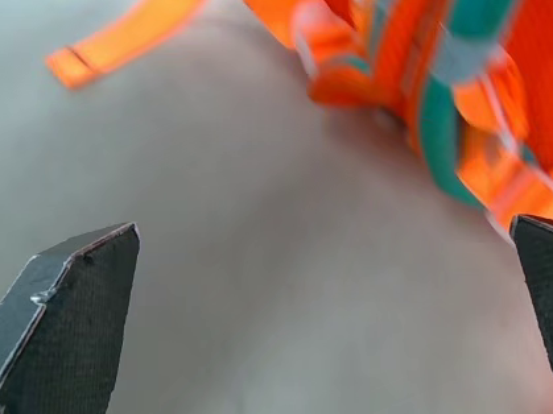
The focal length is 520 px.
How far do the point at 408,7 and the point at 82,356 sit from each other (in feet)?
0.54

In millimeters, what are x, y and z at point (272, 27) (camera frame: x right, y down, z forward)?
(-2, -96, 271)

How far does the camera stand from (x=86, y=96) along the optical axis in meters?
0.26

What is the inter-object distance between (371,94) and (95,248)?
0.19m

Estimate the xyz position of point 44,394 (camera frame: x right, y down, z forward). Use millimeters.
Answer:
(-29, 23, 65)

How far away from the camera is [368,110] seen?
27.7cm

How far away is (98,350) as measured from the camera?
0.08 metres

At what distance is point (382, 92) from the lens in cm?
23.9

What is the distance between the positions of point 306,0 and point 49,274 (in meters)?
0.23

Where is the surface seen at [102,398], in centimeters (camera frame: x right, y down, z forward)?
(-2.7, 3.0, 8.2)

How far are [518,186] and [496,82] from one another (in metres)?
0.04

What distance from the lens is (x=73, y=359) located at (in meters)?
0.07

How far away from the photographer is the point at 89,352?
3.06 inches

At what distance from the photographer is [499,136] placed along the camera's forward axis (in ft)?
0.62

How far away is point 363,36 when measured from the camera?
0.23m

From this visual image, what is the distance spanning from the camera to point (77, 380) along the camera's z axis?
74 mm
